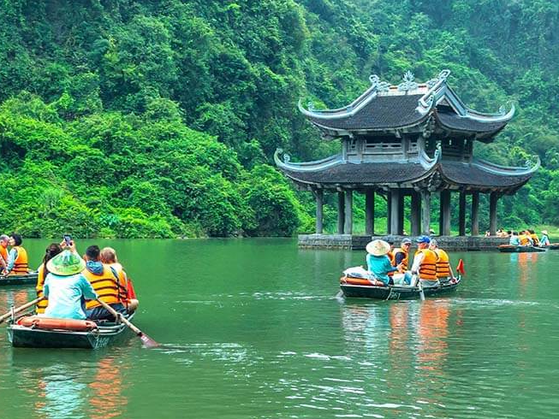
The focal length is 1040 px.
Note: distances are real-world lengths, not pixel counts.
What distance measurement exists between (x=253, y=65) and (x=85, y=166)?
16.7 m

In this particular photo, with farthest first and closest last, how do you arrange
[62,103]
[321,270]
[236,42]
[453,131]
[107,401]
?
[236,42] → [62,103] → [453,131] → [321,270] → [107,401]

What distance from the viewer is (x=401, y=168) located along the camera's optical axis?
1698 inches

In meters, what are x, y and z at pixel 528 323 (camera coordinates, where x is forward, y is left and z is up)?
(17.58, -4.12, -1.89)

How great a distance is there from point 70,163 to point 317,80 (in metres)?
27.5

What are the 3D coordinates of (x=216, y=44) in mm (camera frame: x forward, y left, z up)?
(64221, 3909, 10232)

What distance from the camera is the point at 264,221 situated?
56.0 meters

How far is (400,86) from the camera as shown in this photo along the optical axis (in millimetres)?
45468

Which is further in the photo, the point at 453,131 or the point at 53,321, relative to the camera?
the point at 453,131

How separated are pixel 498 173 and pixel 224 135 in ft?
66.7

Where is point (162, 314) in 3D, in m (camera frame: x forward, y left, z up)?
(17.92, 2.01, -1.80)

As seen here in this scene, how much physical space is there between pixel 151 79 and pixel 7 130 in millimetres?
10340

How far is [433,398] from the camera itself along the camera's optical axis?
1097cm

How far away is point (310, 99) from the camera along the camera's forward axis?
6794 centimetres

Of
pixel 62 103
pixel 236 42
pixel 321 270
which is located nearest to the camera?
pixel 321 270

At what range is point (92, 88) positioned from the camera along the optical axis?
58.0 meters

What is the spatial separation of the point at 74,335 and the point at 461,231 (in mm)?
35514

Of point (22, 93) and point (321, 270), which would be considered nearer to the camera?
point (321, 270)

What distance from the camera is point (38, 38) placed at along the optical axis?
198 ft

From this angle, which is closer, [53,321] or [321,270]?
[53,321]

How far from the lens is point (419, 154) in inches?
1703

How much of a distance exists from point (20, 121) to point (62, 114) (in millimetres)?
4028

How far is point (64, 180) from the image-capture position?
170 feet
